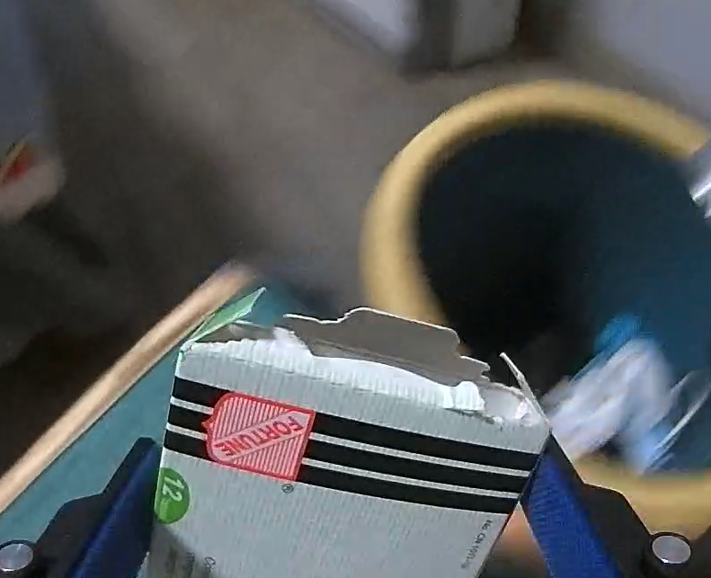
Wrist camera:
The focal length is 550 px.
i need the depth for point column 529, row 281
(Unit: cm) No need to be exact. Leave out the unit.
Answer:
41
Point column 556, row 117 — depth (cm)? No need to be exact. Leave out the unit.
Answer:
31
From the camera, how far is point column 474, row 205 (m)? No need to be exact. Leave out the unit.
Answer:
0.32
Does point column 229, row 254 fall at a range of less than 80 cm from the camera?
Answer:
Yes.
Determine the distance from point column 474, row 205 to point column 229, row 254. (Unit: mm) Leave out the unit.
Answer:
342
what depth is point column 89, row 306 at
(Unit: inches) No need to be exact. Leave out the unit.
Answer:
16
